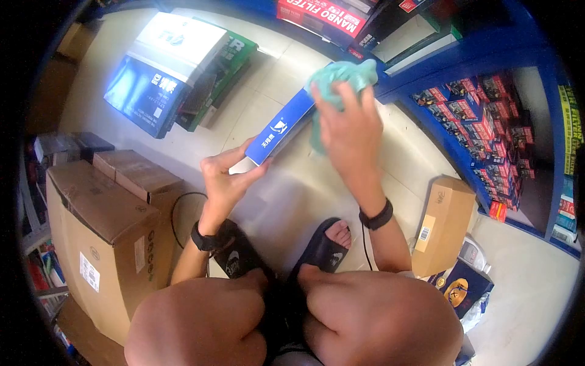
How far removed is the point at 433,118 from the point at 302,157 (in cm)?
42.2

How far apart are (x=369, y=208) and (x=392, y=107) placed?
41.0 centimetres

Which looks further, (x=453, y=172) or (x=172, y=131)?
(x=453, y=172)

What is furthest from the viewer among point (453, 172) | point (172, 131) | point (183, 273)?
point (453, 172)

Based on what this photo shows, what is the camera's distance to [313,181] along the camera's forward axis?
20.66 inches

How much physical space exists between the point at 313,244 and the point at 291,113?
0.39 m

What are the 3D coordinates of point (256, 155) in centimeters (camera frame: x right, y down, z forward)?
(-6.8, -5.1, 26.6)

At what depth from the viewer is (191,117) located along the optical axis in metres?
0.34

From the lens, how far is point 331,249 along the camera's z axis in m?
0.51

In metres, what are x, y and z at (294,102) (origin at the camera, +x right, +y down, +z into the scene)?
(-0.013, -0.130, 0.258)

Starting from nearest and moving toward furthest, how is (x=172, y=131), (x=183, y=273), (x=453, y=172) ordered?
(x=183, y=273) → (x=172, y=131) → (x=453, y=172)

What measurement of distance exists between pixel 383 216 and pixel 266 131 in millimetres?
232

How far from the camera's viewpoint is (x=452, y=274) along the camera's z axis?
0.59 meters

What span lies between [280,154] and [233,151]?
24.3 cm

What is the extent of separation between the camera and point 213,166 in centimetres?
24.0

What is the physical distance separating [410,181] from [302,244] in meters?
0.42

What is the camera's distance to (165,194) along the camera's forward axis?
380 millimetres

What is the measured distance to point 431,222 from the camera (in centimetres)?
54.7

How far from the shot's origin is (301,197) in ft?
1.74

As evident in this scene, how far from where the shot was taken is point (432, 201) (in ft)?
1.79

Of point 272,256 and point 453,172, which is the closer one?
point 272,256

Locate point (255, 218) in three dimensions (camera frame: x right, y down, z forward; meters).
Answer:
(-0.134, 0.080, 0.517)
